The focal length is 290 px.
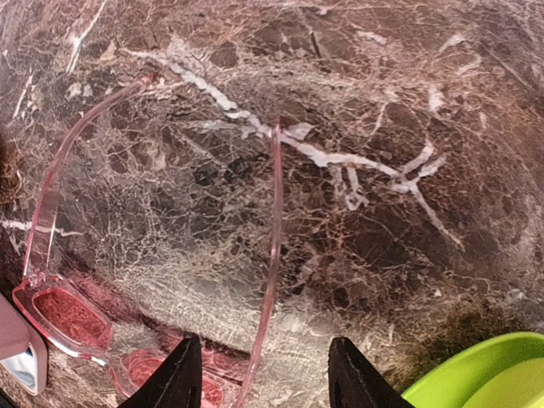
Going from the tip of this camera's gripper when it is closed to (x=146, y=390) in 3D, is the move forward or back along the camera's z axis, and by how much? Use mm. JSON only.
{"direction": "back", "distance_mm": 34}

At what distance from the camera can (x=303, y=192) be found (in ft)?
0.45

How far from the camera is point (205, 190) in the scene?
14.6 centimetres

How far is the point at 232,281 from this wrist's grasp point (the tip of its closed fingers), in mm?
55

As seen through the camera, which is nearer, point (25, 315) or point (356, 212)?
point (356, 212)

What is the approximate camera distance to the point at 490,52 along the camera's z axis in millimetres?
120

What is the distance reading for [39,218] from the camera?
6.59 inches

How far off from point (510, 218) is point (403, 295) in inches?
2.99

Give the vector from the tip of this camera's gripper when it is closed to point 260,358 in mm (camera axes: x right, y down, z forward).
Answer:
(-2, 31, 49)

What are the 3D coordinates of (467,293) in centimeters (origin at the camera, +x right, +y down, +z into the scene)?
(10.8, 4.8, 12.5)

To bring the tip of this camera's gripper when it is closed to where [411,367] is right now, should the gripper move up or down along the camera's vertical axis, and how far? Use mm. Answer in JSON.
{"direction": "down", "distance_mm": 38}

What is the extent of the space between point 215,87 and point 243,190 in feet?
0.19

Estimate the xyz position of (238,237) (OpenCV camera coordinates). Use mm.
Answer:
(-13, 16, 144)

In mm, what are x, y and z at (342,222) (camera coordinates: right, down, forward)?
(37, 8, 136)

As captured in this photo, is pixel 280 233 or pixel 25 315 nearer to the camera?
pixel 280 233

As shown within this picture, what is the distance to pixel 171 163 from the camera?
0.15 meters

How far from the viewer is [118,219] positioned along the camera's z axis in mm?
155

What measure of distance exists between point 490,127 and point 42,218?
29.0cm

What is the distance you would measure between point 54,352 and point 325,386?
0.665 feet

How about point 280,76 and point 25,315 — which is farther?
point 25,315

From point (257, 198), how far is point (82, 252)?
119mm

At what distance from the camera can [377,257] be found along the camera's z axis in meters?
0.13

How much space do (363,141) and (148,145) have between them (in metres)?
0.11

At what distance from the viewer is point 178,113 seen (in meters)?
0.15

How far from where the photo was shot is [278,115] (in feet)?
0.46
